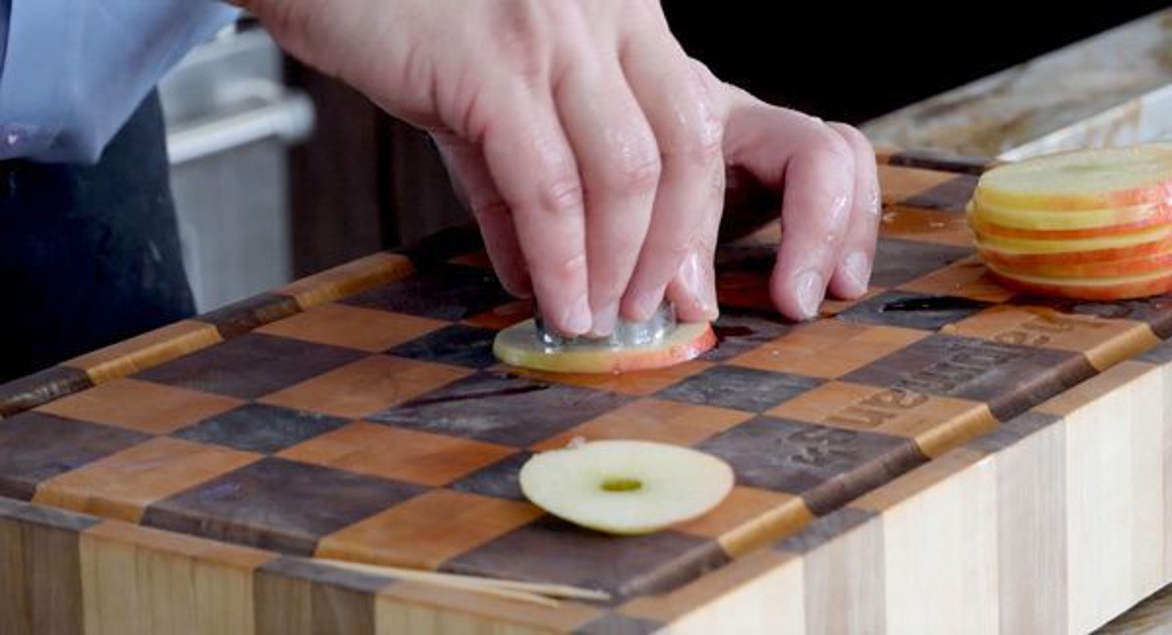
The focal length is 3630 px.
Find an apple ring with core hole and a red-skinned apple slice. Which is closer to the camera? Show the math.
Apple ring with core hole: at (626, 485), depth: about 107.4 cm
Red-skinned apple slice: at (600, 356), depth: about 120.1 cm
Comparison: 107.4 < 120.1
Closer to the camera: apple ring with core hole
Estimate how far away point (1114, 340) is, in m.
1.21
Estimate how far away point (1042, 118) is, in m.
1.58
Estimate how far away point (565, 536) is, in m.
1.06
